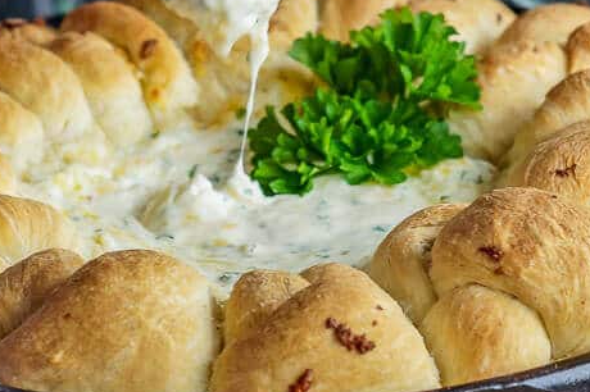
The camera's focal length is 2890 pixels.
Prompt: Depth reading at the green herb sprig at [367, 106] in centimetres? Leave out the unit.
Response: 74

